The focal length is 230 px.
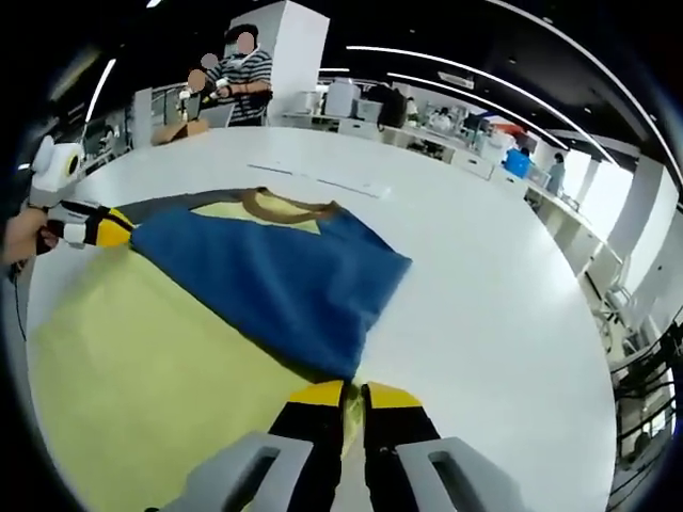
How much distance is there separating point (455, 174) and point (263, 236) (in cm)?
64.0

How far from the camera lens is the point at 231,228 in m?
0.219

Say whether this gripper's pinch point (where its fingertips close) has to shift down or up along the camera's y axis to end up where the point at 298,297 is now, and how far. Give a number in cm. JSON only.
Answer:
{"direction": "up", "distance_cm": 3.9}

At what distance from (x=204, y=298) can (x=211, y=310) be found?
1.6 centimetres

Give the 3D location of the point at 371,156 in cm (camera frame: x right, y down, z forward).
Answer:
(5.9, -33.4, 56.8)

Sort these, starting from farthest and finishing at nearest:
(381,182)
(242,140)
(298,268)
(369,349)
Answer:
(242,140), (381,182), (298,268), (369,349)

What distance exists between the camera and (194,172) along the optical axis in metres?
0.367

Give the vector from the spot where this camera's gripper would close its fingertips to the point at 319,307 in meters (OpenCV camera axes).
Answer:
(-0.034, -0.032, 0.035)

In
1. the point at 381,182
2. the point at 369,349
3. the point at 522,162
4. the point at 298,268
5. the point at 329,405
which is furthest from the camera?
the point at 522,162

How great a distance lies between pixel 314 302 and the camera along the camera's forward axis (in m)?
0.165

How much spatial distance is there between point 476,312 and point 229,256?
0.235 metres

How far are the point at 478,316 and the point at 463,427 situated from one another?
4.18 inches

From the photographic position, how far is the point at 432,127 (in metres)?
4.280

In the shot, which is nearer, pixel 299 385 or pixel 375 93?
pixel 299 385

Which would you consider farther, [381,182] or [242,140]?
[242,140]

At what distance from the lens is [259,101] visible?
108.1 cm

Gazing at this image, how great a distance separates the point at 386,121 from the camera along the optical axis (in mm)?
1820

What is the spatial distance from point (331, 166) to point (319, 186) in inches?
4.76

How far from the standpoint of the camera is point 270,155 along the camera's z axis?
0.469 metres

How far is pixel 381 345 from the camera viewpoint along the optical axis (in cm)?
15.4

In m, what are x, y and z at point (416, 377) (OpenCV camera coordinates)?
(0.044, 0.067, 0.135)

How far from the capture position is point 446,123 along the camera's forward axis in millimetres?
4053

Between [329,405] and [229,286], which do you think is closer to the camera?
[329,405]

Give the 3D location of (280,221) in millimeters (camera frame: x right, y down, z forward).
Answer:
(-81, -63, 247)

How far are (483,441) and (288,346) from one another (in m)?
0.144

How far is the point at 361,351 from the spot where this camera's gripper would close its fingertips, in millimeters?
15

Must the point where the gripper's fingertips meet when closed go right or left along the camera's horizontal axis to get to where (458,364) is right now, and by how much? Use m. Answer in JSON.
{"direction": "right", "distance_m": 0.068}
